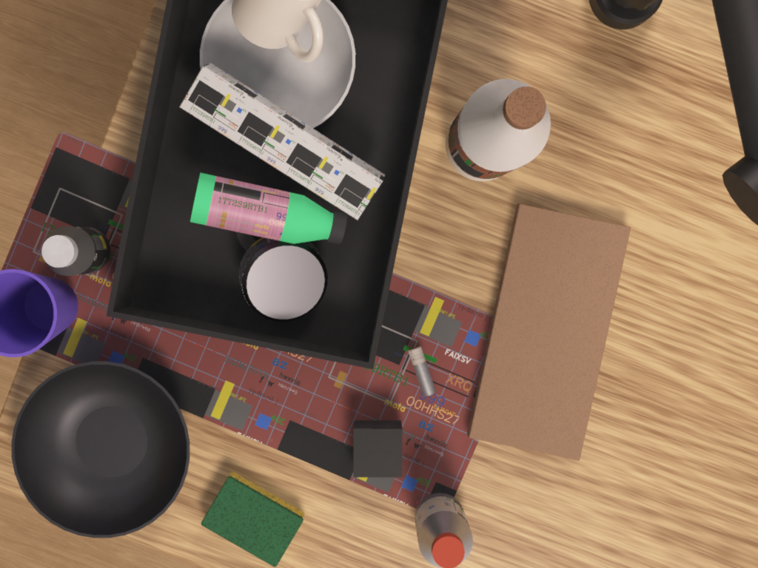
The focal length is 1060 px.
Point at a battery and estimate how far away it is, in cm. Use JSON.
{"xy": [422, 370], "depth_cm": 107.5}
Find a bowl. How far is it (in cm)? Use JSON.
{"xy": [101, 450], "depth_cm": 108.6}
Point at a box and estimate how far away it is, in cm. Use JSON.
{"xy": [548, 331], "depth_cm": 106.6}
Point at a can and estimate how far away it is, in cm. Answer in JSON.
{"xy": [283, 279], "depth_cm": 103.2}
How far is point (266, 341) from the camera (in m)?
1.018
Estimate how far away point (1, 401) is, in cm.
194.1
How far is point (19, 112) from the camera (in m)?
1.920
